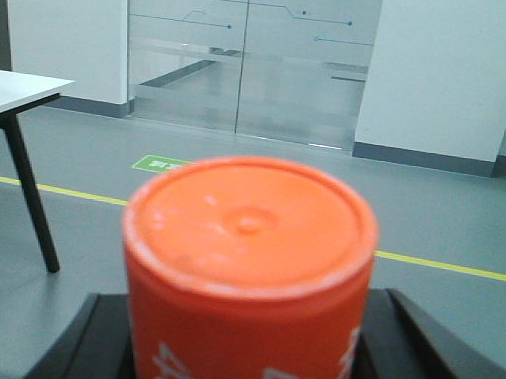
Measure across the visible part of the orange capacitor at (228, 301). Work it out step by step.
Actual size ~ 3.9 cm
Endpoints: (130, 301), (365, 301)
Apparent size = 365 - 130 = 235 px
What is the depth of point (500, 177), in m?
3.349
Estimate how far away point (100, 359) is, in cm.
8.5
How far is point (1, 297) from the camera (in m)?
1.689
